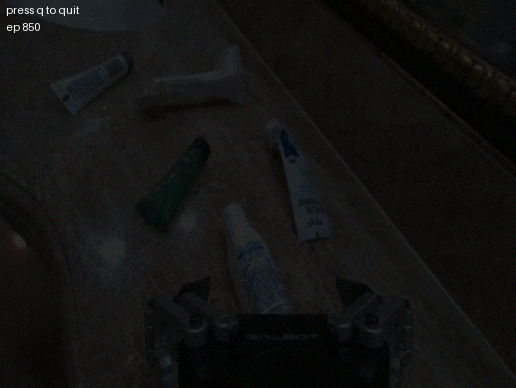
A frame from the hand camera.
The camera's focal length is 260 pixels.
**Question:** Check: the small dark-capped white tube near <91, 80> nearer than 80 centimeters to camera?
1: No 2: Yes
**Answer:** 2

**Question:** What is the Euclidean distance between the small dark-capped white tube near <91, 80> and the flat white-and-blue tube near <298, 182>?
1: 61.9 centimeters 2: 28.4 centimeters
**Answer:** 2

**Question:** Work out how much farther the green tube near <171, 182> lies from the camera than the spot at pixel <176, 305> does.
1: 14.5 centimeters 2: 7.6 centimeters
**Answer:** 1

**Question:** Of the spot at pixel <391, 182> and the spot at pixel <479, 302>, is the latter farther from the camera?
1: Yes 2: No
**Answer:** 2

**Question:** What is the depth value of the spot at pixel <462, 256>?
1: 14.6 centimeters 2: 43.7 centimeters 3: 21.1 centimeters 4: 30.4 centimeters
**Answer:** 4

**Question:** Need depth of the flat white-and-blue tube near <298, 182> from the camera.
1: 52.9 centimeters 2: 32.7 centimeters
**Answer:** 2

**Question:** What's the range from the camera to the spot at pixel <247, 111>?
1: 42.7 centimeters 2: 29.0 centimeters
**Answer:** 1

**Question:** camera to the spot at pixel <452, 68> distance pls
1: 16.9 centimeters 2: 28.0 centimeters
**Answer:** 2

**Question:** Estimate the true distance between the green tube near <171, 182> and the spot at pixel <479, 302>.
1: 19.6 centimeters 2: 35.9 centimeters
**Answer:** 2

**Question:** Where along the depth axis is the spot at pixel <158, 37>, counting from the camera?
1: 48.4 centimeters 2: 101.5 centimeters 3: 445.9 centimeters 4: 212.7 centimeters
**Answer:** 1

